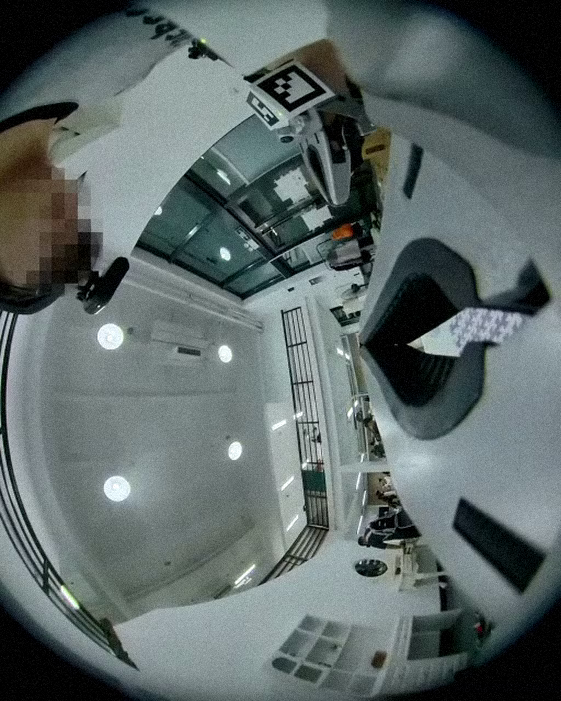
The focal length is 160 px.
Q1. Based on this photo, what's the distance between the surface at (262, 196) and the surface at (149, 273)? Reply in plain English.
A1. Somewhere around 290 cm.

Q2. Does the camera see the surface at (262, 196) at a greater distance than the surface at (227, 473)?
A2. nope

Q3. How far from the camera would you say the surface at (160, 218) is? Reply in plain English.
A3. It's 241 cm away.

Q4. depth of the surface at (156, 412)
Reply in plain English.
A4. Its depth is about 281 cm.

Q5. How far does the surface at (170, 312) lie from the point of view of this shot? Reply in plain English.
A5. That's 355 cm.

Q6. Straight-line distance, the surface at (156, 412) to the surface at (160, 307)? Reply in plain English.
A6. About 233 cm.

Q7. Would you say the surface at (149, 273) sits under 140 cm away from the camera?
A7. nope

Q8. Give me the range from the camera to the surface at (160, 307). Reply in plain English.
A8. Looks like 335 cm.

